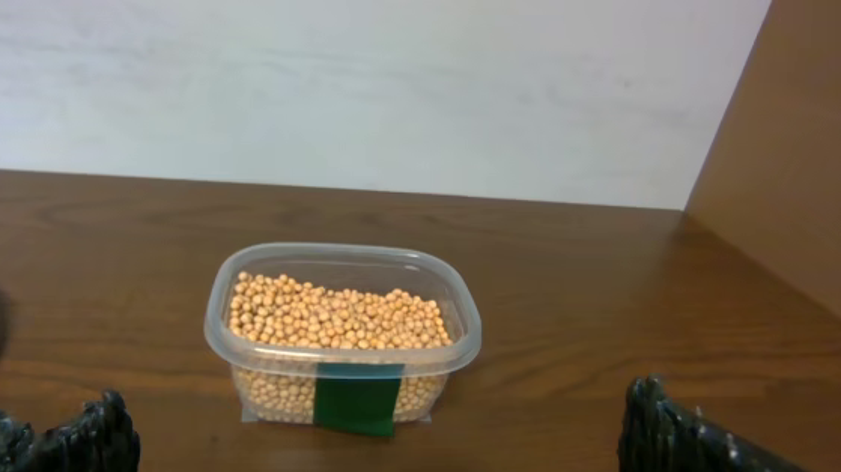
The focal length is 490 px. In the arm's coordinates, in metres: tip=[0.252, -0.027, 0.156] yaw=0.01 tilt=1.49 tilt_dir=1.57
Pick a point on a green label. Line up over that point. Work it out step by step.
Green label: at (352, 399)
Spot straight below the gripper: below the image
Offset right in the image ~ 0.002 m
Offset up in the image ~ 0.139 m
Image right, in the arm's axes = (cos(yaw), sin(yaw)) = (cos(0.01), sin(0.01)) = (1.000, 0.010)
Image up, in the arm's axes = (-sin(yaw), cos(yaw)) = (-0.010, 1.000)
Move = offset right * image right + offset up * image up = 0.002 * (1.000, 0.010) + 0.139 * (-0.010, 1.000) = (0.001, 0.139) m
Goal = tip + move = (0.252, -0.027) + (0.001, 0.139) = (0.253, 0.112) m
Length of the move = sqrt(0.001**2 + 0.139**2) = 0.139 m
Lined up before moving (within 0.02 m)? 0.139 >= 0.02, so no
